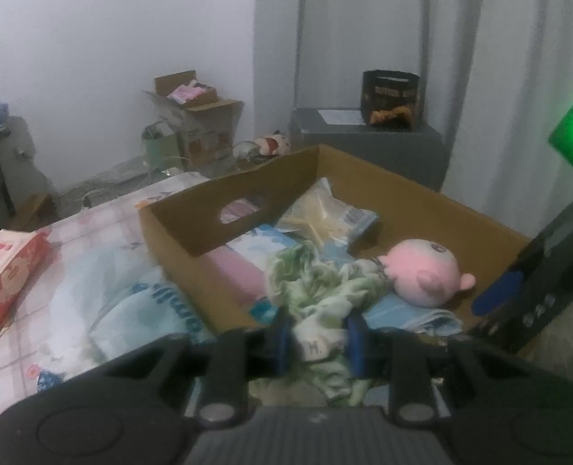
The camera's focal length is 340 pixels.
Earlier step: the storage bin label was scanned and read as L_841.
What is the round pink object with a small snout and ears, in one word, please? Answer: Plushie
I'm checking: the green-and-white patterned cloth at 319,284 further than 26 cm from the camera? Reply YES or NO. Answer: NO
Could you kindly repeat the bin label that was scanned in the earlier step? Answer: The scanned bin label was L_841.
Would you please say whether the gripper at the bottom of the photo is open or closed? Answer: The gripper appears to be closed around the green-and-white cloth.
What is the distance between the camera and the cardboard box at 269,180? Answer: 45.5 cm.
From the camera's point of view, which is nearer: point 361,225 or point 137,344? Answer: Point 137,344 is the nearer one.
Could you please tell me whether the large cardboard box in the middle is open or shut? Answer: It is open.
At what distance from the camera does point 311,232 appear? Answer: Approximately 44.2 cm.
